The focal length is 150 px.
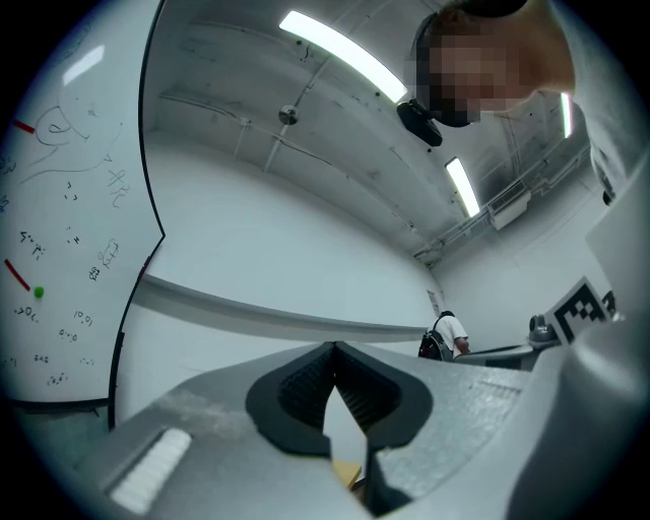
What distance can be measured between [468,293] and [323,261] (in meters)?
3.197

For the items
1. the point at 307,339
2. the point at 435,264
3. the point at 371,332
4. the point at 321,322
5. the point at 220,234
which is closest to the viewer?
the point at 220,234

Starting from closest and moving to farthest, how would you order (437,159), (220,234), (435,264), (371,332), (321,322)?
(220,234) < (321,322) < (371,332) < (437,159) < (435,264)

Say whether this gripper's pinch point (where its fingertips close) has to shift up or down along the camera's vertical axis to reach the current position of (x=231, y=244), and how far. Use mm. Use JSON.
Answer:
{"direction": "up", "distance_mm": 179}

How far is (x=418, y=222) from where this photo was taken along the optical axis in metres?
2.570

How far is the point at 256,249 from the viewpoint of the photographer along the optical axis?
1.029 meters

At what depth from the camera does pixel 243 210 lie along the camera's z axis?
1.130 meters

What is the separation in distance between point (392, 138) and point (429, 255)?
250.7 centimetres

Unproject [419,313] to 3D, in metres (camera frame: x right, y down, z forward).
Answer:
(1.312, 0.728, 1.950)

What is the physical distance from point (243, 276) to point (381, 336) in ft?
4.771

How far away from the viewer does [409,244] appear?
2786 millimetres

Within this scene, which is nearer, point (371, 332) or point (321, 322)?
point (321, 322)

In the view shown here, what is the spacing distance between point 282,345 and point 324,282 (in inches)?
22.46

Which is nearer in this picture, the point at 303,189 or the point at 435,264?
the point at 303,189

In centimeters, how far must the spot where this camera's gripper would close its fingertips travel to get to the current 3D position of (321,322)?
115.6

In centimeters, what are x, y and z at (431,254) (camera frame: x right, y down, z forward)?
(226.1, -18.6, 300.5)

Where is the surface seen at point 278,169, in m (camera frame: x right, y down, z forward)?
(-0.609, -1.147, 1.647)

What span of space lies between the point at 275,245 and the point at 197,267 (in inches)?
22.50

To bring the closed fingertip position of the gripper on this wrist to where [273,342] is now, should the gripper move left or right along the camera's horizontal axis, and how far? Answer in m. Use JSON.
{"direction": "left", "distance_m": 0.372}

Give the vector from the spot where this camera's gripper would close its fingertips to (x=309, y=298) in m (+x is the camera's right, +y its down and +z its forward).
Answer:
(-0.148, 0.202, 0.969)

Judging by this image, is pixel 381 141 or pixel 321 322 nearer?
pixel 321 322

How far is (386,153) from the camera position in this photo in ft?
5.480

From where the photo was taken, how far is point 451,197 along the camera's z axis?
81.97 inches

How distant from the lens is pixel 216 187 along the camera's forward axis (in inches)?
42.42

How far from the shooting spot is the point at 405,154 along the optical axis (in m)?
1.652

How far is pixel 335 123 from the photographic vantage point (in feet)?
4.578

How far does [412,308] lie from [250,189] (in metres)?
2.397
